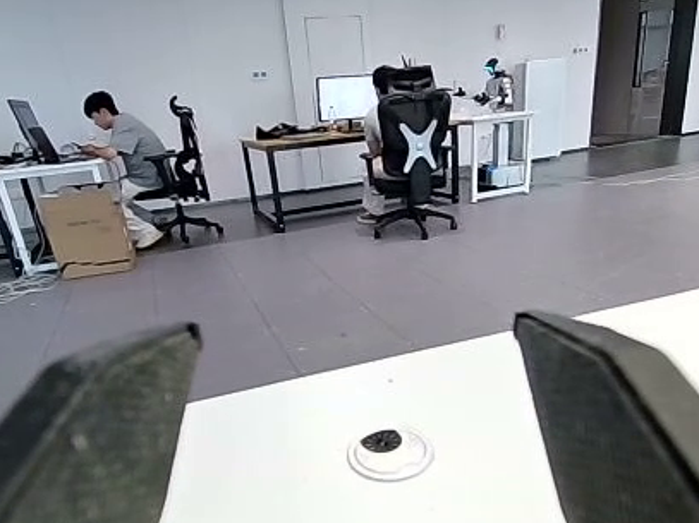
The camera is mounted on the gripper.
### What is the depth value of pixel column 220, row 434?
It's 0.397 metres away.

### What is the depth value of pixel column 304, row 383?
It's 0.467 metres away.

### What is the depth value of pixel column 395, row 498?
It's 0.326 metres away.

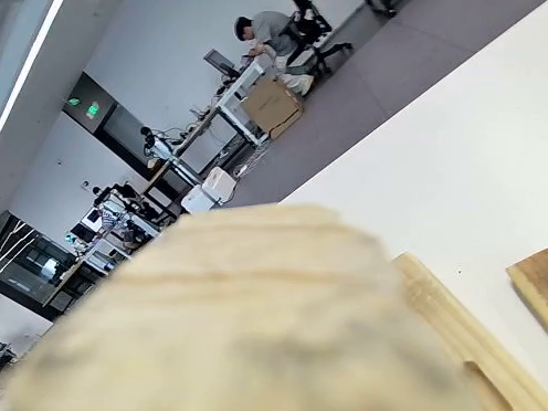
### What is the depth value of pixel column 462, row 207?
It's 0.259 metres away.

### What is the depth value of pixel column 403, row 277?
It's 0.225 metres away.

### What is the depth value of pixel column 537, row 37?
It's 0.324 metres away.

